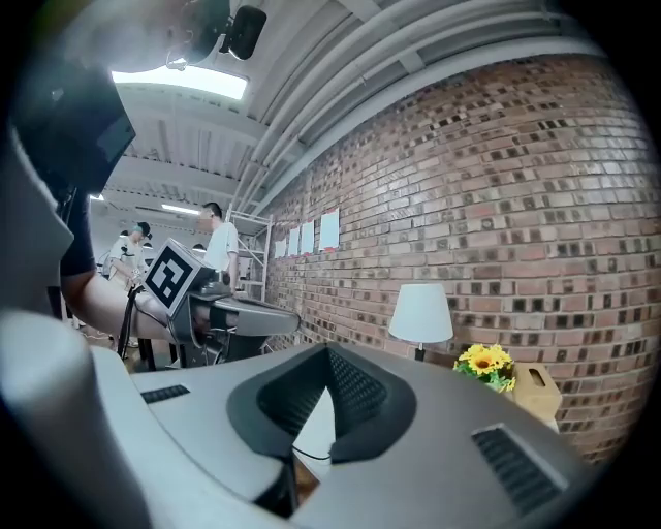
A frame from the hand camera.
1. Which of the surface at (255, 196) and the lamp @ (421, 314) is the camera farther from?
the surface at (255, 196)
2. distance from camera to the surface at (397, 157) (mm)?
around 752 millimeters
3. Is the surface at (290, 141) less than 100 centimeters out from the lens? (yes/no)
no
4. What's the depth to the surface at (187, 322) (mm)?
around 120 millimeters
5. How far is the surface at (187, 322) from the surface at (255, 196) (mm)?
around 3322 millimeters
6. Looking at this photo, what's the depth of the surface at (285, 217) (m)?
around 1.793 meters
